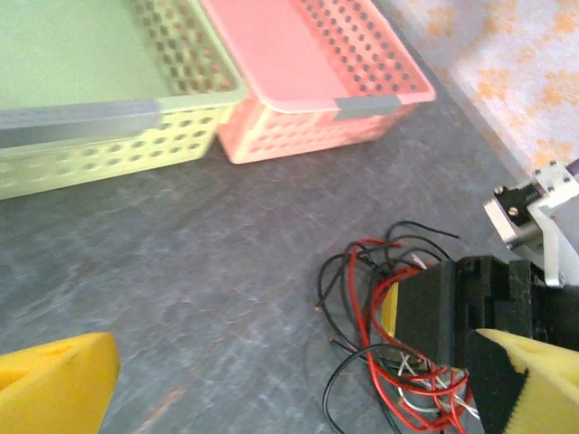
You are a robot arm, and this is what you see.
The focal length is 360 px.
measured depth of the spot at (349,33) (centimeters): 41
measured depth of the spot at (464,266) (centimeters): 20
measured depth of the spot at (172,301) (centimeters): 23
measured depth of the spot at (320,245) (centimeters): 31
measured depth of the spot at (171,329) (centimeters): 22
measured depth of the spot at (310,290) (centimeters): 28
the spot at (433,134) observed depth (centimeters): 48
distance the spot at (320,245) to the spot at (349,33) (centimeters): 26
